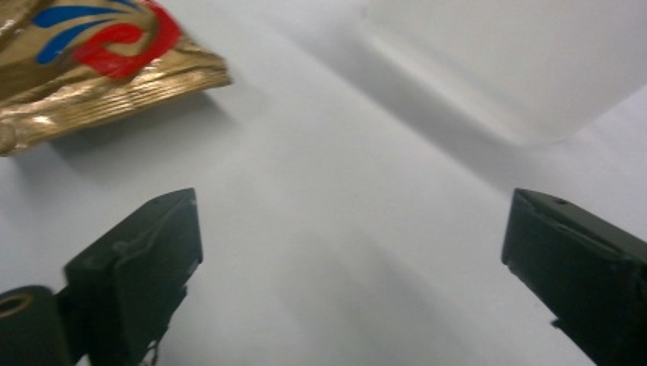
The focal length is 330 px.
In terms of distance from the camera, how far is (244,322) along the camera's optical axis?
0.126 meters

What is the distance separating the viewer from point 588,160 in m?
0.182

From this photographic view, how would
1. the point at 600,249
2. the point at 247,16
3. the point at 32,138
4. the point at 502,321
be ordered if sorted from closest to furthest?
1. the point at 600,249
2. the point at 32,138
3. the point at 502,321
4. the point at 247,16

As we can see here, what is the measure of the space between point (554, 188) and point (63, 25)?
0.776ft

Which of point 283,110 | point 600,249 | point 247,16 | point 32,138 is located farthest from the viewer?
point 247,16

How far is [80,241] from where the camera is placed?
0.438 feet

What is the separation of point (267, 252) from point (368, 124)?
86 millimetres

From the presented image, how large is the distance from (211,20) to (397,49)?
0.385 feet

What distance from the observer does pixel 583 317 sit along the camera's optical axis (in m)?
0.067

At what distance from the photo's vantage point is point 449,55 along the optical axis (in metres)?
0.208

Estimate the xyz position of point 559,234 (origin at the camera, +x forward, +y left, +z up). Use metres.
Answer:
(0.071, -0.051, -0.011)

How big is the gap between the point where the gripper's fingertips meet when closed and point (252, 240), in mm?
52

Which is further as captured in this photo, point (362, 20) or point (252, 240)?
point (362, 20)

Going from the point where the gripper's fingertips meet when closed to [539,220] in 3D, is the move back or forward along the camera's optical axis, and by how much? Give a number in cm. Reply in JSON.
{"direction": "back", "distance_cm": 3.6}

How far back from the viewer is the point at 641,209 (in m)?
0.170

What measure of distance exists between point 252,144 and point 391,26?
0.413ft

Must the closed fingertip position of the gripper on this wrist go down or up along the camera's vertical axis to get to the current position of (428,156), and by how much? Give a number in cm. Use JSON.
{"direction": "up", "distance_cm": 2.0}

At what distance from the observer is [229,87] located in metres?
0.180

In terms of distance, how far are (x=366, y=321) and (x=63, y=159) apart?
0.152m

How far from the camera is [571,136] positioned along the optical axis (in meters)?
0.189

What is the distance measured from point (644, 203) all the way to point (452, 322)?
129 mm

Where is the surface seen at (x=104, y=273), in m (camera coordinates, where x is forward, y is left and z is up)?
(0.056, 0.037, -0.016)

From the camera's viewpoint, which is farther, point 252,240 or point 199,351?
point 252,240

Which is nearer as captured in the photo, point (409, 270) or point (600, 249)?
point (600, 249)

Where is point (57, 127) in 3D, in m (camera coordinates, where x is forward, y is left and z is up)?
(0.119, 0.096, 0.020)

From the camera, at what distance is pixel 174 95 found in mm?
136

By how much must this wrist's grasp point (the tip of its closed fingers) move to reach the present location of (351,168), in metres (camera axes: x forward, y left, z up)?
(0.051, -0.005, 0.013)
